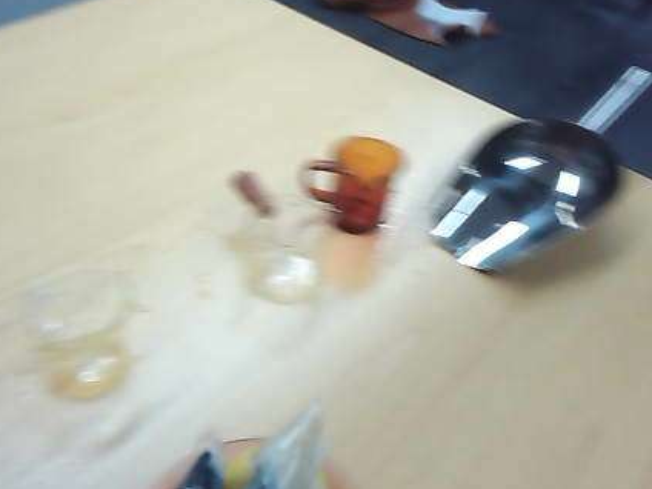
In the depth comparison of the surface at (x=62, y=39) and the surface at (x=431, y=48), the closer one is the surface at (x=62, y=39).
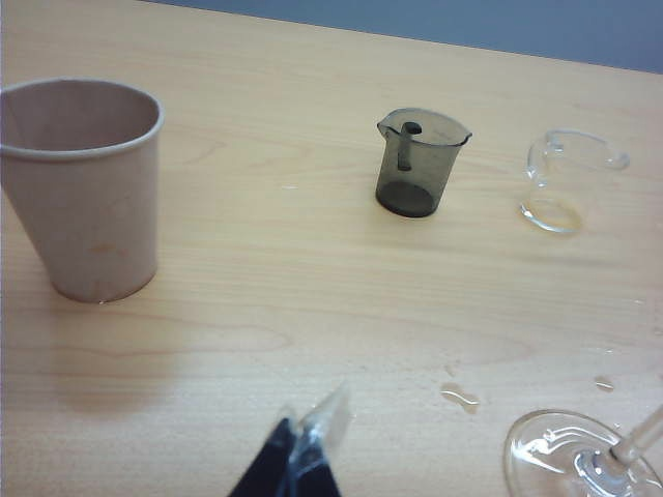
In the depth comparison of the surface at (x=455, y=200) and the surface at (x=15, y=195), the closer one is the surface at (x=15, y=195).
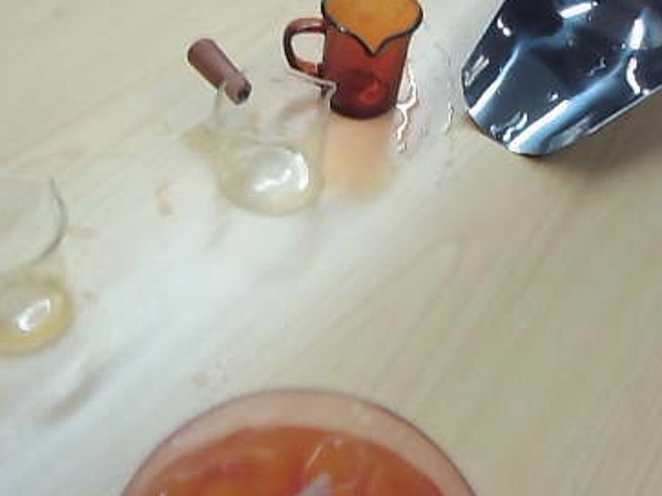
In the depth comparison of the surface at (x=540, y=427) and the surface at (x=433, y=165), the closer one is the surface at (x=540, y=427).
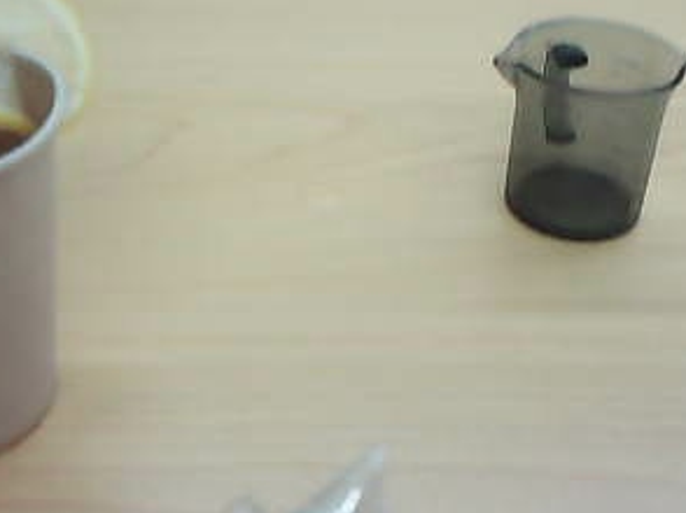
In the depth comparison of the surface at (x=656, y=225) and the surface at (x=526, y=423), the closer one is the surface at (x=526, y=423).
